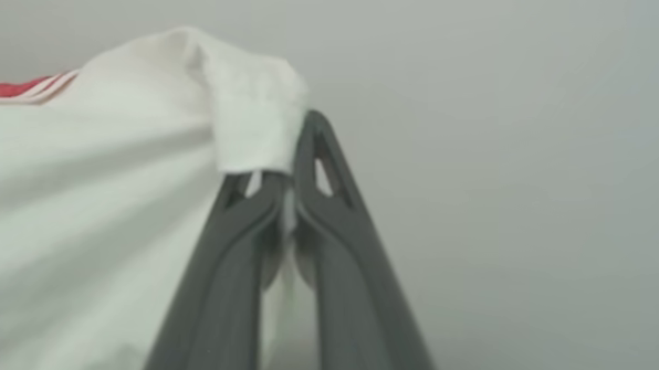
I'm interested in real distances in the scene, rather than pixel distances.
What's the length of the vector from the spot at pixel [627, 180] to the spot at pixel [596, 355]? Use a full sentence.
The actual distance between the spot at pixel [627, 180] and the spot at pixel [596, 355] is close to 19.2 centimetres.

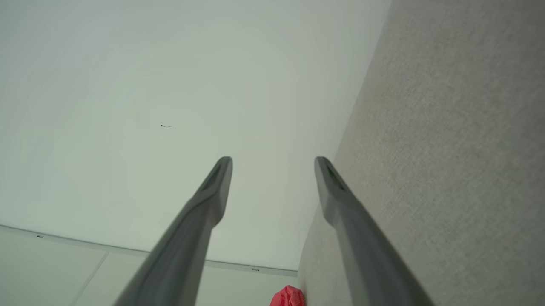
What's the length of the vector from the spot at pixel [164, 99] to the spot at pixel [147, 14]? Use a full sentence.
The actual distance between the spot at pixel [164, 99] and the spot at pixel [147, 14] is close to 21.6 centimetres.

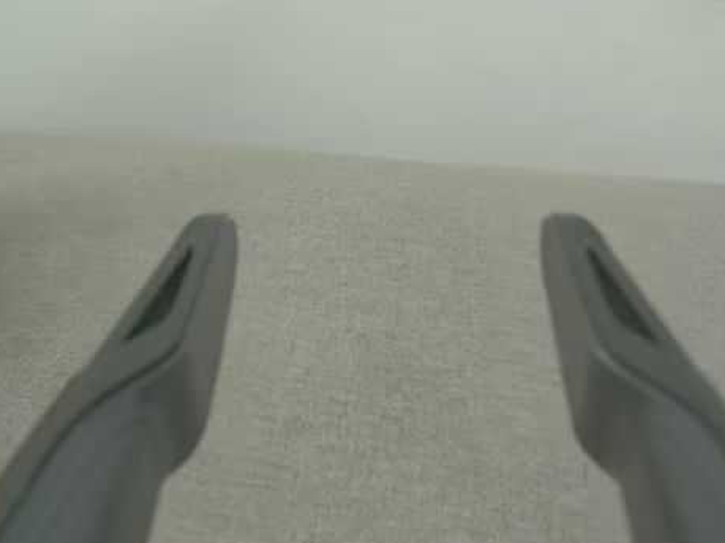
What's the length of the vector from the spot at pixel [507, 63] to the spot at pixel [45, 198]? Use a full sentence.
The actual distance between the spot at pixel [507, 63] and the spot at pixel [45, 198] is close to 35.0 centimetres.

